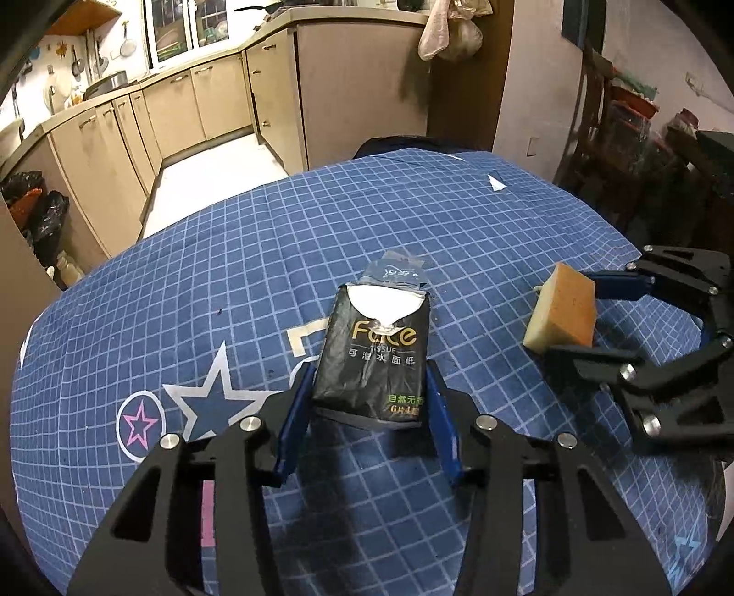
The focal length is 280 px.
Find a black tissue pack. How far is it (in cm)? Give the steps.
Pixel: (375, 349)
Opposite edges: (325, 340), (427, 345)
Span in pixels = √((427 − 325)² + (345 − 340)²) = 102 px
Actual span ≈ 4.4 cm
Distance from the camera = focal length × actual span ÷ span in pixels = 280 × 4.4 ÷ 102 = 12.1 cm
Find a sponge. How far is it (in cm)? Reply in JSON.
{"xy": [562, 311], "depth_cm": 11.6}
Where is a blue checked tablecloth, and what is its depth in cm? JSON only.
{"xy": [228, 274], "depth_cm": 16.9}
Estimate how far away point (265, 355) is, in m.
0.14
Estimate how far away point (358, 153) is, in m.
0.81
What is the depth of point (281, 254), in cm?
18.0
